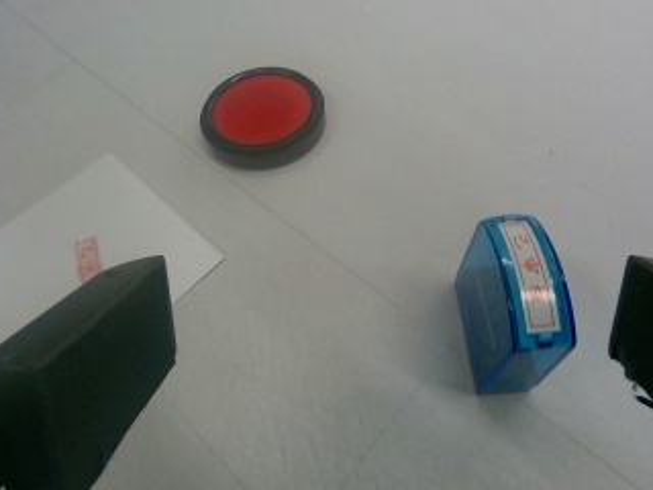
closer one? the blue plastic stamp at (515, 301) / pixel (211, 125)
Reply in plain English.
The nearer one is the blue plastic stamp at (515, 301).
camera distance: pixel (478, 282) less than pixel (400, 137)? True or false?
true
At what distance from the camera does pixel (362, 172) appear? Measure in inches. Reply in plain English.
Roughly 9.1 inches from the viewpoint.
Depth to pixel (484, 123), please. Measure in inches. Reply in plain English.
Maybe 9.4 inches.
Find the real distance, not the image one, between the blue plastic stamp at (515, 301) and pixel (362, 172). Measure in inches. Reply in plain English.
Roughly 4.8 inches.
From where this photo was taken, how far away is pixel (147, 411)? Measure in inches. Reply in plain English.
It's 7.2 inches away.
Depth of pixel (366, 274) from the viewer? Measure in inches. Reply in plain English.
Around 7.9 inches.
Please determine how far apart pixel (147, 411) and pixel (400, 137) are. Measure in inches. Reply in plain English.
Just about 7.0 inches.
